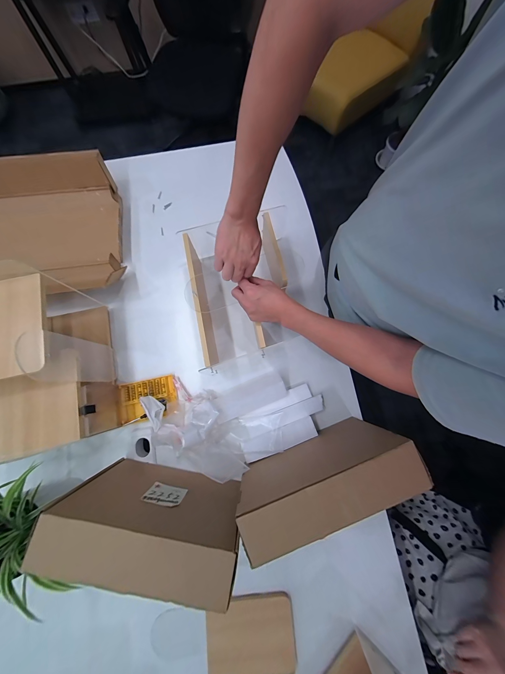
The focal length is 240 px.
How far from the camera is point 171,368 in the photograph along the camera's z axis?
70.2 centimetres

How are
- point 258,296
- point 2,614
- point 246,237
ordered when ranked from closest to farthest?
1. point 246,237
2. point 258,296
3. point 2,614

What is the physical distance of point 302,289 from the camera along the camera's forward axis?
2.449ft

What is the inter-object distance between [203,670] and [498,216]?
0.972m

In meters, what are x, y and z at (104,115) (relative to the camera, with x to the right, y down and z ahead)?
(-0.906, -1.355, 1.484)

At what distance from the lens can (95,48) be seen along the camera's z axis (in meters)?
1.472

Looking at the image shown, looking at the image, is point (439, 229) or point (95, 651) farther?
point (95, 651)

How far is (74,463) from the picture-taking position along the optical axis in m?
0.650

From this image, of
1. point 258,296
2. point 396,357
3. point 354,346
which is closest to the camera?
point 396,357

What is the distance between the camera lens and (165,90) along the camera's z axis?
1.379m

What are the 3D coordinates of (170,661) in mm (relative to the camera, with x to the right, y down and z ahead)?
(-185, 737, 561)

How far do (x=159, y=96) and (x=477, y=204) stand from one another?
190.8cm

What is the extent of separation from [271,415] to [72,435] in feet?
1.450

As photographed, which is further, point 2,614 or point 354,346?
point 2,614

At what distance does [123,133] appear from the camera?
5.056 ft

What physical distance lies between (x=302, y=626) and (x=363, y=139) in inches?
87.73

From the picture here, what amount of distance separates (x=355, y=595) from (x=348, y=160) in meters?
2.050

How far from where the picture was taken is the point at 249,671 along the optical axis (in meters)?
0.529

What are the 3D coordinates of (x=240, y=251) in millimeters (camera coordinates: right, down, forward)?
(-22, -165, 465)

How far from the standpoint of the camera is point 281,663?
52.0 cm

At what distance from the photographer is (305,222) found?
0.750 m

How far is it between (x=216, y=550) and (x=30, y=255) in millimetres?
1042

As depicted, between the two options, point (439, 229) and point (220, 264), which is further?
point (220, 264)
